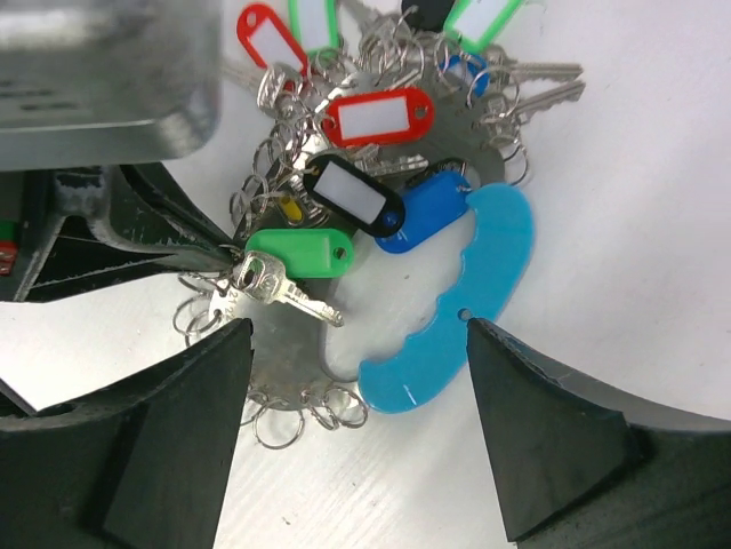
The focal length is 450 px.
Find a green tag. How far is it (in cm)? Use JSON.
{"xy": [311, 252], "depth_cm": 19.3}
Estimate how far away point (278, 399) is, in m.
0.21
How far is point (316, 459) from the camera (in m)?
0.21
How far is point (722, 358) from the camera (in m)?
0.18
